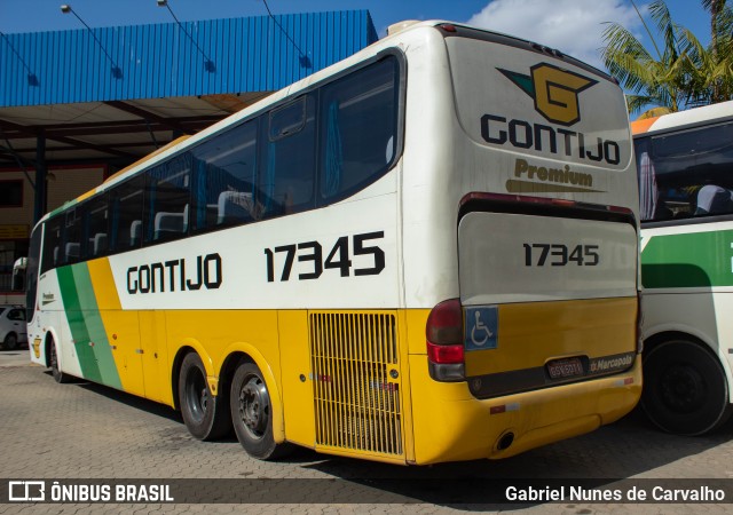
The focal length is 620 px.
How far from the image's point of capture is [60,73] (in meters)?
17.6

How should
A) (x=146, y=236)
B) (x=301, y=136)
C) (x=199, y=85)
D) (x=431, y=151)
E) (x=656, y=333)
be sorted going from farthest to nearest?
(x=199, y=85), (x=146, y=236), (x=656, y=333), (x=301, y=136), (x=431, y=151)

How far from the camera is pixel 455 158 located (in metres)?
4.12

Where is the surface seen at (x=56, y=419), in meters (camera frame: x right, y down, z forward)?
(-4.19, 2.19, 8.34)

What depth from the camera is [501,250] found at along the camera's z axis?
4.31m

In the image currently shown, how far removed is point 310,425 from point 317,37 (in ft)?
44.2

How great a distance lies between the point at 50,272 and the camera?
1156 centimetres

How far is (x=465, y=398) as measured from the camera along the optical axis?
400 centimetres

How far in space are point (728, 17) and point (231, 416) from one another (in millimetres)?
13919

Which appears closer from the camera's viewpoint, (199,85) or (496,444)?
(496,444)

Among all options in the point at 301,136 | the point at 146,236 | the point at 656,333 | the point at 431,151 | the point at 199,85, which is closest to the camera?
the point at 431,151

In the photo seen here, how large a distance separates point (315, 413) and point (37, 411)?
6.12 meters

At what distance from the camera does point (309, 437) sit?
4.89 m

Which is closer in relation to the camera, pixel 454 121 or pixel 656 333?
pixel 454 121

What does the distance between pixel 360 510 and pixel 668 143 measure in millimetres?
5061

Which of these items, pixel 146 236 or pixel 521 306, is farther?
pixel 146 236

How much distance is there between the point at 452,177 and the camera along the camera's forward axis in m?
4.09

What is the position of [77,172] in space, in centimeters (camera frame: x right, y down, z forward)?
(-1316, -388, 2803)

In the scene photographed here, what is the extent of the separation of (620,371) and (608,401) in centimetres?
32

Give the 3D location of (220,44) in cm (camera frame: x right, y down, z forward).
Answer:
(-399, -583, 1683)

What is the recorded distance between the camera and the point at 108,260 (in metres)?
8.89

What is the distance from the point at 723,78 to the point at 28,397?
15.0m

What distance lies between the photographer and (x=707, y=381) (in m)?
6.11
